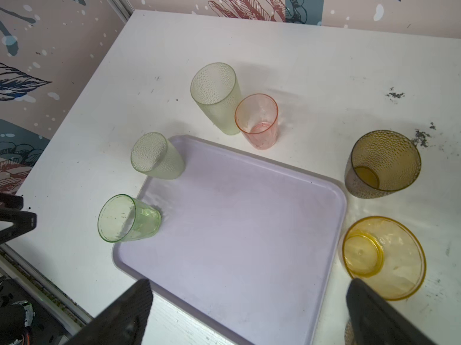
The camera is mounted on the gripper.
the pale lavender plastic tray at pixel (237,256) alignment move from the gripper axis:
left 0.7 inches and down 7.3 inches
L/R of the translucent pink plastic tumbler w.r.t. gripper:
right
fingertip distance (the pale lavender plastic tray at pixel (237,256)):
10.3 inches
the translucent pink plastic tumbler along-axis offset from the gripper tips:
12.5 inches
